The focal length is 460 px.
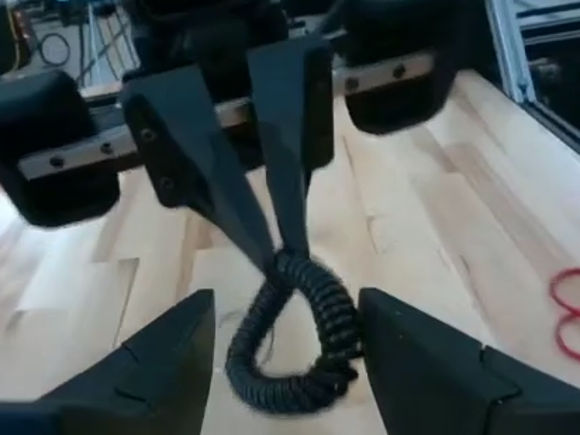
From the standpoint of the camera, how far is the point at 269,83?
6.08 inches

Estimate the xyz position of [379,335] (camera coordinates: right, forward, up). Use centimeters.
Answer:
(1.8, 9.4, -2.4)

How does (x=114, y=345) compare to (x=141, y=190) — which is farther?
(x=141, y=190)

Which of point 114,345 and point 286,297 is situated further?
point 114,345

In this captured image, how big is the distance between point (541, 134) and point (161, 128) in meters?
0.396

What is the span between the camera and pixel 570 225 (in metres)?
0.328

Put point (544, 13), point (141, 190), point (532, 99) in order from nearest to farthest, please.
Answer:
point (141, 190) < point (532, 99) < point (544, 13)

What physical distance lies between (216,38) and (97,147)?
0.061 metres

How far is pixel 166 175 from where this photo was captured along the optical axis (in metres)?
0.170

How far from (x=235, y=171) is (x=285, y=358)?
0.500 feet

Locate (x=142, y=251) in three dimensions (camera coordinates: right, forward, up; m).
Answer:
(-0.119, 0.356, -0.027)

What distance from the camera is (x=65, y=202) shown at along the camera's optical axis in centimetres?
18.7

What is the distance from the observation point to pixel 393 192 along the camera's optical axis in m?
0.386

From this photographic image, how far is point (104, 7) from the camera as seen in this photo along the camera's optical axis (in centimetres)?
105.2

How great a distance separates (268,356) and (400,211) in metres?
0.164

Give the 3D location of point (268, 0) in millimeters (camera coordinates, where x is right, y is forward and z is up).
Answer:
(-9, 179, 85)

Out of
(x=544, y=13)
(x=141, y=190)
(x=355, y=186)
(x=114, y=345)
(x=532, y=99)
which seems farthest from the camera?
(x=544, y=13)

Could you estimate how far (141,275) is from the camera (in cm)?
33.2

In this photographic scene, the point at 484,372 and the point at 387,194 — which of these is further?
the point at 387,194

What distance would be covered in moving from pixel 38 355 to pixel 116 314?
5.4 cm

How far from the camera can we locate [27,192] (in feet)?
0.558

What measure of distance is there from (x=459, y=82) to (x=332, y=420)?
1.489ft

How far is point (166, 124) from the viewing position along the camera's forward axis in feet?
0.485
